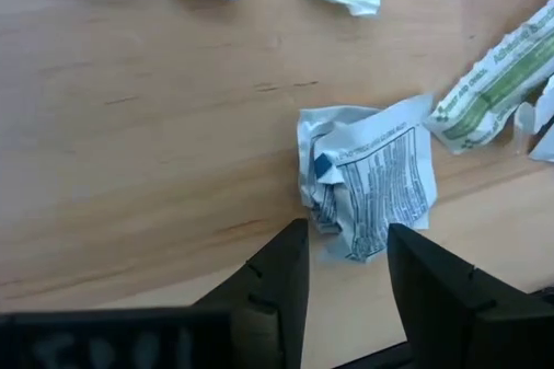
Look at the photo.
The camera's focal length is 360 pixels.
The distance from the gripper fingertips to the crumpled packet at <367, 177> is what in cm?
1.9 centimeters
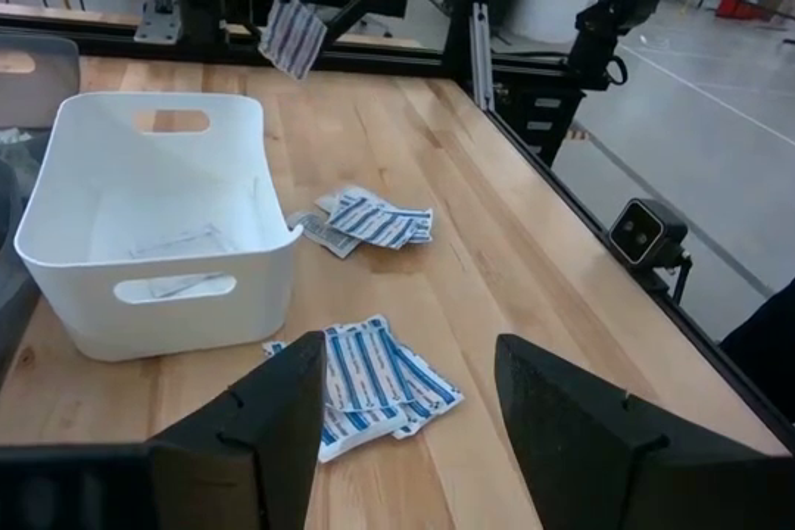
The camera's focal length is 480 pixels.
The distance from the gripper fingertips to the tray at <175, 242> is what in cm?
29.2 centimeters
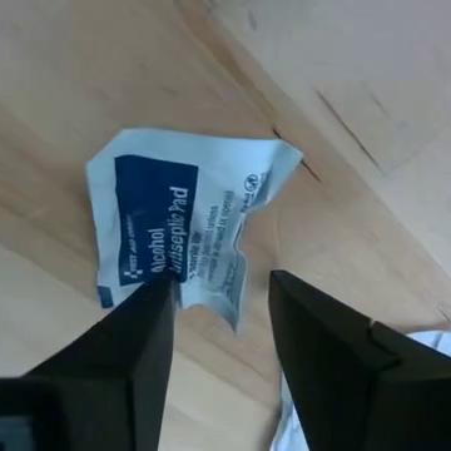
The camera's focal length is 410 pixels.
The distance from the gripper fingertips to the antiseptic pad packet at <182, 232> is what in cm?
2.4 centimeters
